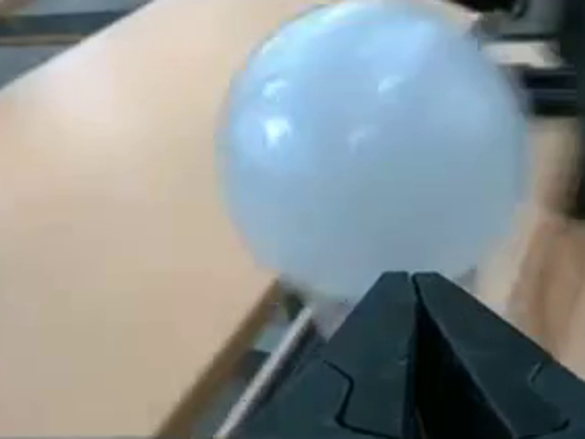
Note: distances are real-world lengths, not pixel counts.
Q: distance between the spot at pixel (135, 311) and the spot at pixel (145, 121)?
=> approx 37.1 cm
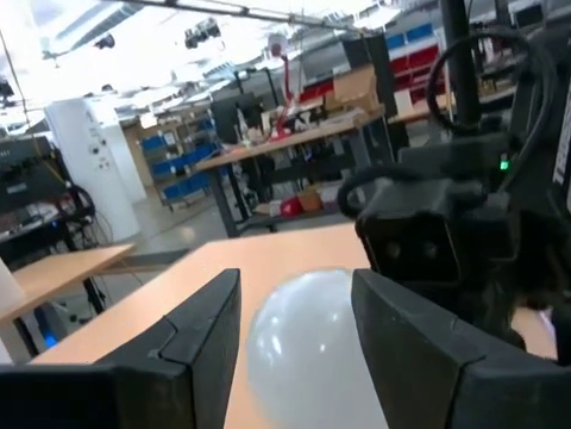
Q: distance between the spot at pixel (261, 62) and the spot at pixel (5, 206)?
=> approx 380.3 cm
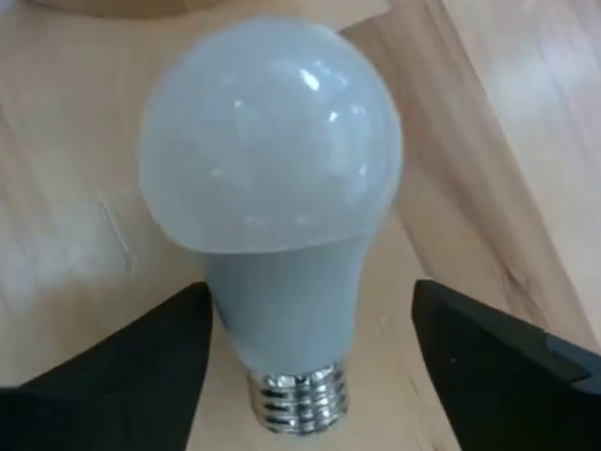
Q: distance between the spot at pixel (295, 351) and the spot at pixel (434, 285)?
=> approx 3.6 cm
